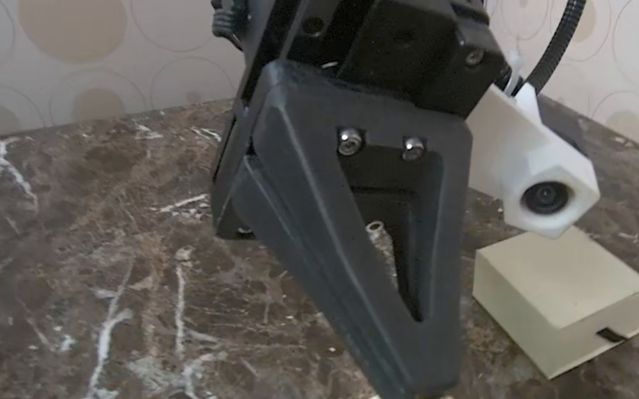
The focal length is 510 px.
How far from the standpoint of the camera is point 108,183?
0.516m

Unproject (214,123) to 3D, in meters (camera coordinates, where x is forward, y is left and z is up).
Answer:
(0.620, 0.113, 0.083)

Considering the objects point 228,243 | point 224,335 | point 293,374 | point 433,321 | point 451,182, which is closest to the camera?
point 433,321

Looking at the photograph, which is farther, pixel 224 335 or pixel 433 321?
pixel 224 335

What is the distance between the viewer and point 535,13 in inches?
26.92

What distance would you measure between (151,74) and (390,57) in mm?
612

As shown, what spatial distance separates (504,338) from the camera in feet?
1.029

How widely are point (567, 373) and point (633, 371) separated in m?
0.040

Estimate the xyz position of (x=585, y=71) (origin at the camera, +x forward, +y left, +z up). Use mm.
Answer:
(618, -352, 158)

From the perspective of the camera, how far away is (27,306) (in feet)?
1.266

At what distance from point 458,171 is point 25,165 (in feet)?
1.688

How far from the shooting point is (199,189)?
49.8 cm

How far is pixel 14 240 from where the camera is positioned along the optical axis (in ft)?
1.483

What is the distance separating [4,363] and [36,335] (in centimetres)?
2.1

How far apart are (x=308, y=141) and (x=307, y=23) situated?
0.035 meters

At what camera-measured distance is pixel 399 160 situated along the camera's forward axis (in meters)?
0.153

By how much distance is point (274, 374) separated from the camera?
314 mm

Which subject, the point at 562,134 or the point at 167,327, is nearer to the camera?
the point at 562,134

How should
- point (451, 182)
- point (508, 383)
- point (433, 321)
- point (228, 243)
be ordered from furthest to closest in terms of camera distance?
1. point (228, 243)
2. point (508, 383)
3. point (451, 182)
4. point (433, 321)

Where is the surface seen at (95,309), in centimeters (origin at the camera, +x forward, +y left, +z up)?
(37.7, 14.1, -6.6)

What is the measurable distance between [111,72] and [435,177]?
624 mm

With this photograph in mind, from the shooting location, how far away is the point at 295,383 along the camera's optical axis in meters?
0.306

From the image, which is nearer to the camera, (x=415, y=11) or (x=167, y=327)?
(x=415, y=11)
